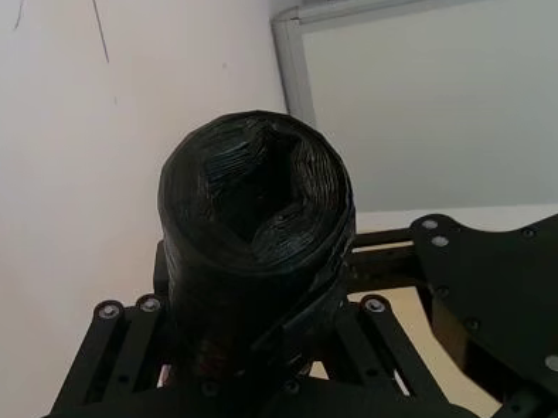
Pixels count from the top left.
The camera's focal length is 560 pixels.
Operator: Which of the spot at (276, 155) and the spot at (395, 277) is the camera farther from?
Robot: The spot at (395, 277), I'd say.
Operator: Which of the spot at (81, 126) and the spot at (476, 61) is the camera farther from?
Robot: The spot at (476, 61), I'd say.
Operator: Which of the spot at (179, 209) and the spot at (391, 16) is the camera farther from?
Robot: The spot at (391, 16), I'd say.
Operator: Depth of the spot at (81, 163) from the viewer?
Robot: 12.0 inches, roughly.
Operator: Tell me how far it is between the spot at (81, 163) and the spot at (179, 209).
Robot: About 8.6 inches.
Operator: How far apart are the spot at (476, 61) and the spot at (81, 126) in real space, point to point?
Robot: Close to 24.6 inches.
